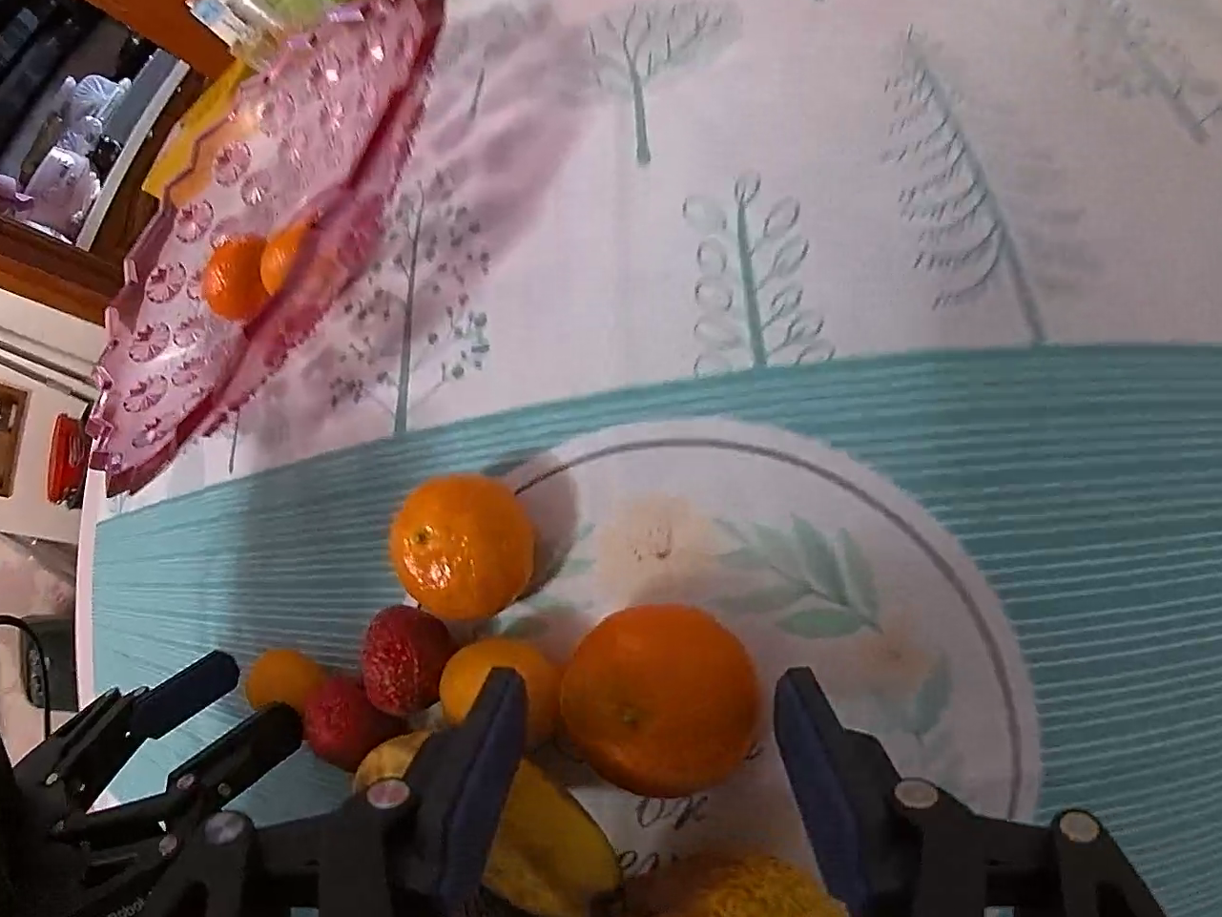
The real-world width of the small orange @ (660,687) is close to 4 cm.
